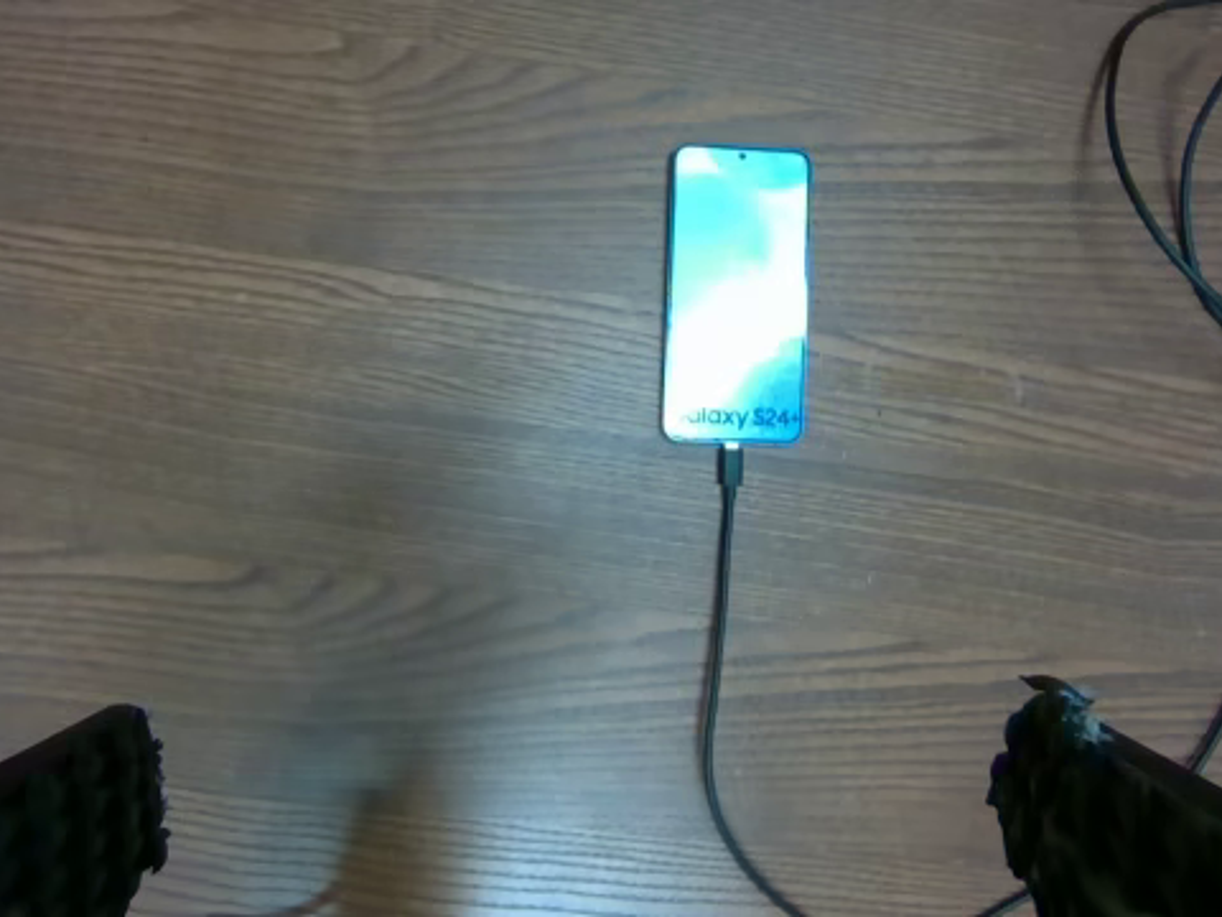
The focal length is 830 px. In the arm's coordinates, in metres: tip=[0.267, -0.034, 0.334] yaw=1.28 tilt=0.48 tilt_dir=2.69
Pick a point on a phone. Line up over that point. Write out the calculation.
Phone: at (739, 187)
Going straight down, the gripper lands at: (497, 536)
Gap right in the image ≈ 0.126 m
Gap up in the image ≈ 0.187 m
Image right, in the arm's axes = (cos(yaw), sin(yaw)) = (cos(1.28), sin(1.28)) = (0.287, 0.958)
Image up, in the arm's axes = (-sin(yaw), cos(yaw)) = (-0.958, 0.287)
Move = gap right · image right + gap up · image up = 0.126 · (0.287, 0.958) + 0.187 · (-0.958, 0.287) = (-0.143, 0.174) m
Goal = tip + move = (0.267, -0.034) + (-0.143, 0.174) = (0.124, 0.140) m
Length of the move = √((-0.143)² + 0.174²) = 0.225 m
Lined up already (within 0.02 m)? 0.225 ≥ 0.02, so no
